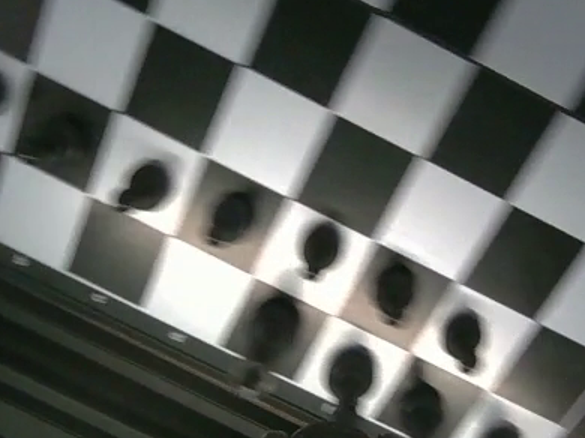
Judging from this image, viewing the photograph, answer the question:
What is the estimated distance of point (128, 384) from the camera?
9.92 inches

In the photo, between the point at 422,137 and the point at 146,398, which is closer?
the point at 422,137

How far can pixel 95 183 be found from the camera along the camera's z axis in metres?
0.207

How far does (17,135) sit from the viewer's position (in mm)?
207

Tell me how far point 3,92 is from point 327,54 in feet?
0.357

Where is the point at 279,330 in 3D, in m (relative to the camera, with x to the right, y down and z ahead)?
(-0.004, 0.040, 0.210)

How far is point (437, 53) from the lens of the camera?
0.580 feet

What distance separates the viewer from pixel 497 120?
0.588 ft

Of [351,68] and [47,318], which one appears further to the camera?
[47,318]

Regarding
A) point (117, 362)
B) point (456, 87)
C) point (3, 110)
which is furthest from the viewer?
point (117, 362)

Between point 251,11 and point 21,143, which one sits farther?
point 21,143

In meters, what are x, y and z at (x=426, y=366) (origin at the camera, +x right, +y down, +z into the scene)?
(0.048, 0.053, 0.207)

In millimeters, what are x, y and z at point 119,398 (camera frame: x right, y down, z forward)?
(-75, 78, 255)

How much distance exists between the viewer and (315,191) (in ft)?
0.639

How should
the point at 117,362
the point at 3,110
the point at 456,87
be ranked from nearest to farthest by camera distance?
1. the point at 456,87
2. the point at 3,110
3. the point at 117,362

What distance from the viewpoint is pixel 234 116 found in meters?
0.192

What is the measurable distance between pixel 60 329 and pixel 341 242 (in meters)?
0.131

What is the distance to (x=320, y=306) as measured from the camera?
206mm

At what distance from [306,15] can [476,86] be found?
0.055 meters

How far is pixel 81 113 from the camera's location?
7.91 inches

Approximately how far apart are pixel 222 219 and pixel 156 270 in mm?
35

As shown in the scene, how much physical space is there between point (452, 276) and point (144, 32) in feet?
0.415

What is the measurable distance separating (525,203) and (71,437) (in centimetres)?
21.8
